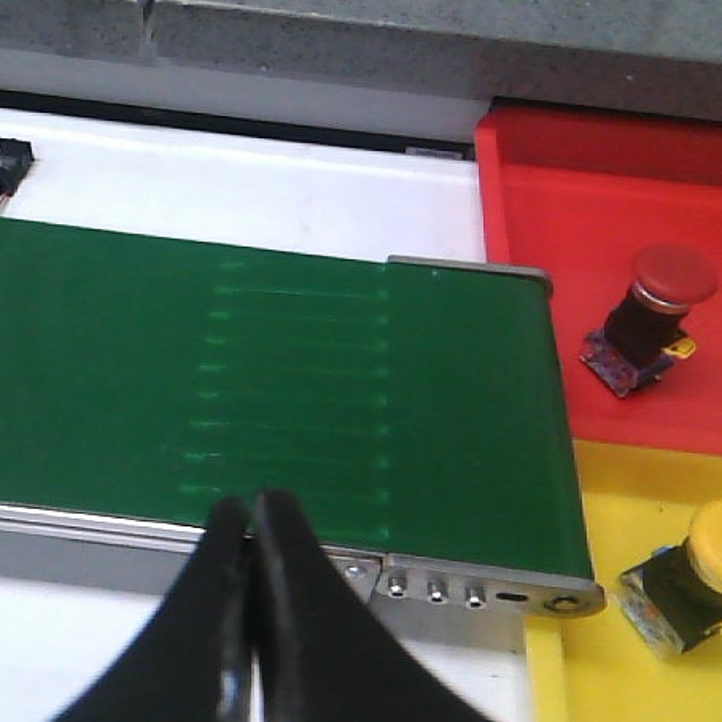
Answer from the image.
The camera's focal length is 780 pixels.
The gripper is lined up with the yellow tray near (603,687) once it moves 5.6 inches to the right and 6.9 inches down.
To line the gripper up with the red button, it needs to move 7.7 inches to the right.
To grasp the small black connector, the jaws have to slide left.
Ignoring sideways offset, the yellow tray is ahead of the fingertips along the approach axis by 6.2 inches.
